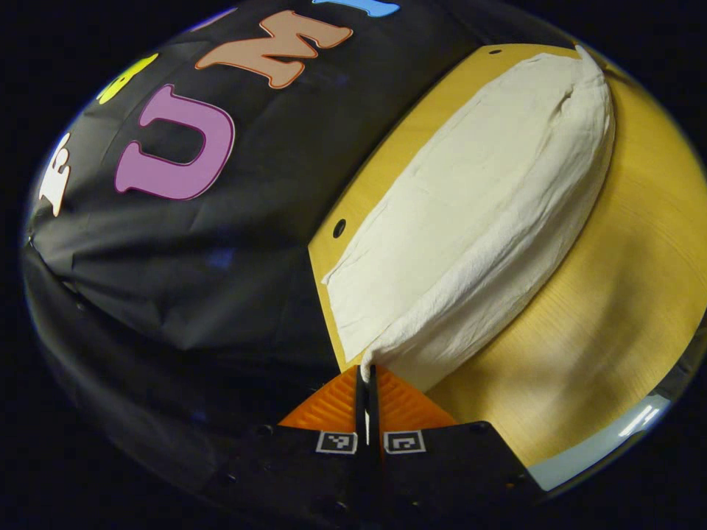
[request] the depth at the black cloth wall @ (216,244)?
1) 0.246 m
2) 0.359 m
3) 0.523 m
[reply] 3
[request] Give the depth of the surface at (434,335) relative to the camera.
1) 0.227 m
2) 0.139 m
[reply] 2
[request] I want to know how far the surface at (326,300) is from the camera.
1) 0.302 m
2) 0.500 m
3) 0.183 m
[reply] 2
[request] Measure how far the surface at (434,335) and the black cloth wall @ (216,244) are from each other.
1) 0.564 m
2) 0.259 m
[reply] 1
[request] 0.99 m: is the surface at (276,271) farther than that from the camera?
1) Yes
2) No
[reply] 2
[request] Estimate the true distance between the surface at (213,214) and the surface at (326,300).
1) 0.136 m
2) 0.356 m
3) 0.220 m
[reply] 2
[request] In this image, which is closer: the surface at (401,280) or the surface at (506,183)?
1) the surface at (506,183)
2) the surface at (401,280)
[reply] 1
[request] Tell me if the surface at (213,214) is farther away than the surface at (431,194).
1) No
2) Yes
[reply] 2
